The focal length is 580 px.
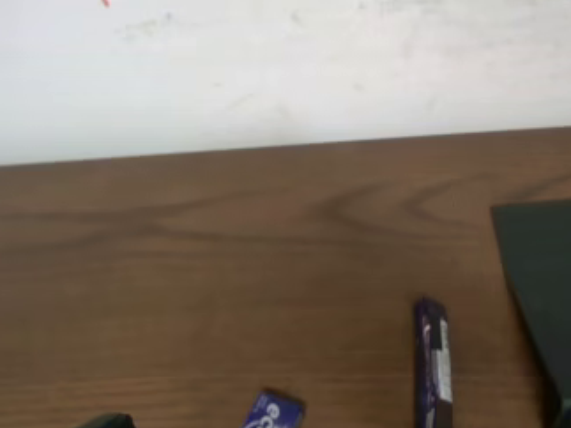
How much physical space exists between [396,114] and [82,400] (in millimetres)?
427

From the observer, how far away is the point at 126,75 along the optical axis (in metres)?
0.65

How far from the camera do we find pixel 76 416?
0.51 m

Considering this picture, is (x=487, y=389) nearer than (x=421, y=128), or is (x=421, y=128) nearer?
(x=487, y=389)

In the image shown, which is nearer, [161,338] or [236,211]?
[161,338]

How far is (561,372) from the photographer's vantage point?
14.84 inches

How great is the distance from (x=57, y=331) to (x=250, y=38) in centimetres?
33.6

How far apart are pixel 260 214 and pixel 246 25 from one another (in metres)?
0.19

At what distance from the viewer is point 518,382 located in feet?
1.46

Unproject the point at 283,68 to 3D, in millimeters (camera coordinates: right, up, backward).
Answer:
(1, 154, -628)

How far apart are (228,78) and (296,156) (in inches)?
4.24

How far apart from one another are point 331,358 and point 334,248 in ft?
0.38

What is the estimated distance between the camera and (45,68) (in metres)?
0.65

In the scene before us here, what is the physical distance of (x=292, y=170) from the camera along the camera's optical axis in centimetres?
64.6

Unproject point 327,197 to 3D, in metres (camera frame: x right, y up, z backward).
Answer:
(0.047, 0.018, -0.612)

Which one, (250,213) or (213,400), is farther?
(250,213)

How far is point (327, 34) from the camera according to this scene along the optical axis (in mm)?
594

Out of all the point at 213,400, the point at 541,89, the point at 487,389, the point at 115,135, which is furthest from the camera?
the point at 115,135

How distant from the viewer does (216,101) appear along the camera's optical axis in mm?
665

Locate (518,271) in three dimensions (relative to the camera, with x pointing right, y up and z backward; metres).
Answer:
(0.217, -0.053, -0.506)

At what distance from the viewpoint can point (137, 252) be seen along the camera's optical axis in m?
0.61

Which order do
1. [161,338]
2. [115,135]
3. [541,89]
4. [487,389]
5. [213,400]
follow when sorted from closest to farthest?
[487,389] < [213,400] < [161,338] < [541,89] < [115,135]

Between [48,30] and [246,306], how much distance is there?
0.34m
